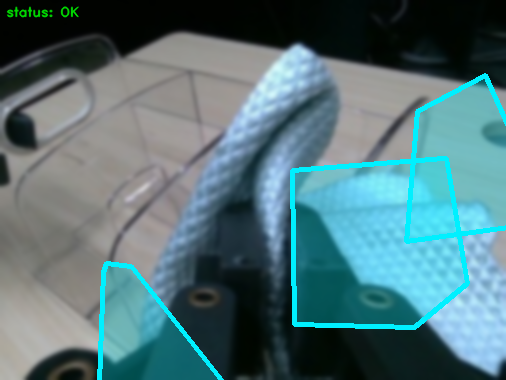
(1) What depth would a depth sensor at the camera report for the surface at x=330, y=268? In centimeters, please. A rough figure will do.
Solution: 7 cm.
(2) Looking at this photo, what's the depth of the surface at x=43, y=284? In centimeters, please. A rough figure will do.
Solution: 30 cm.
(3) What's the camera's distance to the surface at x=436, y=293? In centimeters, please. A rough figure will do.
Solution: 10 cm.
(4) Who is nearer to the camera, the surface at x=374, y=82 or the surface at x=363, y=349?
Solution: The surface at x=363, y=349.
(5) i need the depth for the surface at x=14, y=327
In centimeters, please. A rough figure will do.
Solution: 28 cm.
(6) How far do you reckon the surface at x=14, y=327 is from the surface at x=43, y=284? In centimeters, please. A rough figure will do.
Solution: 4 cm.
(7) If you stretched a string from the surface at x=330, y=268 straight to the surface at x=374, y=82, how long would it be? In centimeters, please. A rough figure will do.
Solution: 47 cm.
